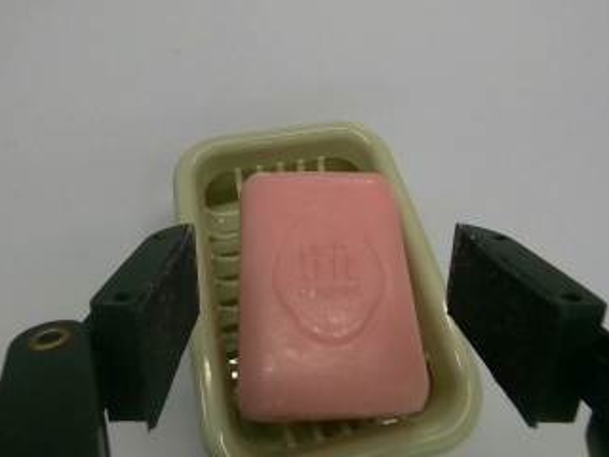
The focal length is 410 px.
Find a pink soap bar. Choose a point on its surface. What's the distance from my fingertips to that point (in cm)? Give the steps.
Where the fingertips would meet: pixel (315, 256), depth ≈ 11.4 cm
Pink soap bar: pixel (332, 360), depth ≈ 11.3 cm
Ahead = object depth - fingertip depth = 11.3 - 11.4 = -0.1 cm
Right of the fingertips ≈ 0.5 cm
Down from the fingertips ≈ 2.9 cm
Distance = √(ahead² + right² + down²) = √((-0.1)² + 0.5² + 2.9²) = 2.9 cm
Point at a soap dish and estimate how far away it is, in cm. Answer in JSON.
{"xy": [333, 147], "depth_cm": 17.0}
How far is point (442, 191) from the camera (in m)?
0.193
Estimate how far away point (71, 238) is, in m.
0.174
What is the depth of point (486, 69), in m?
0.232
